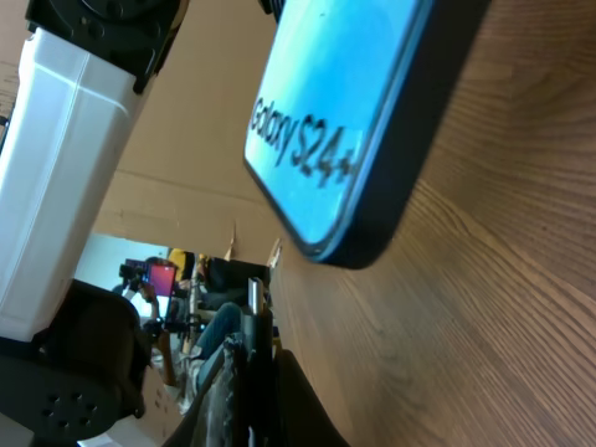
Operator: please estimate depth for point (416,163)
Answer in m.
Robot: Approximately 0.048m.
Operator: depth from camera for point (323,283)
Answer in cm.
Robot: Approximately 64.0cm.
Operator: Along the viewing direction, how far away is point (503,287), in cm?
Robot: Approximately 30.9cm.
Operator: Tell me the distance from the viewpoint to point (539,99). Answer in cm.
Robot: Approximately 30.8cm.
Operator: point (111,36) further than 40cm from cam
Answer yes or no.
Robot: No.
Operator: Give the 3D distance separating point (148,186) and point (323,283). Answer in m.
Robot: Approximately 0.422m.
